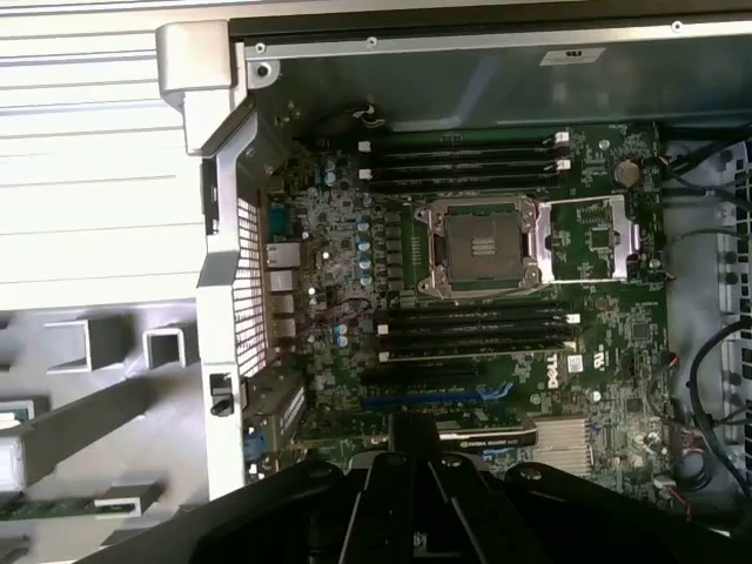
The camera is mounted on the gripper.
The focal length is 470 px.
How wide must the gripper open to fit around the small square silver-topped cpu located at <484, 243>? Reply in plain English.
Just about 5.6 cm.
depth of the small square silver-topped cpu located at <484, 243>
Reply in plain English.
Somewhere near 35.4 cm.
